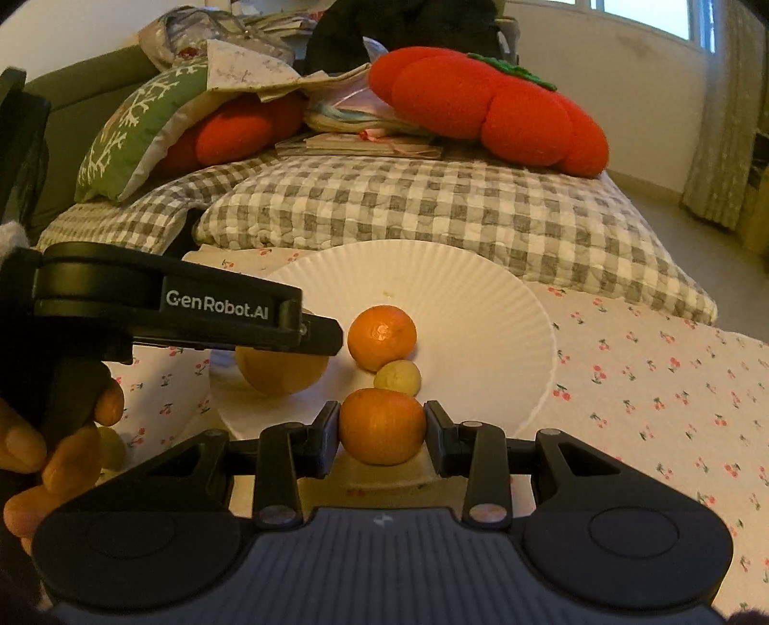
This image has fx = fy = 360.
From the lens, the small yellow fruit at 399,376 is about 20.2 cm away.
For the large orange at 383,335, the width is 4.3 cm.
